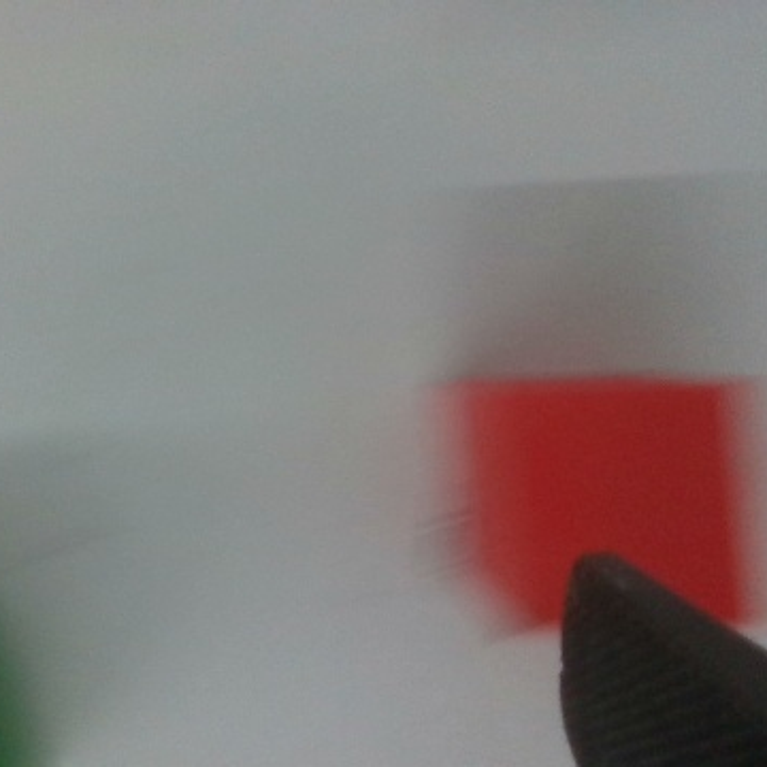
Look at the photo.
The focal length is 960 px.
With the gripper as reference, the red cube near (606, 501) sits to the right.
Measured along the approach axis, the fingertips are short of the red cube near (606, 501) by 0.064 m.
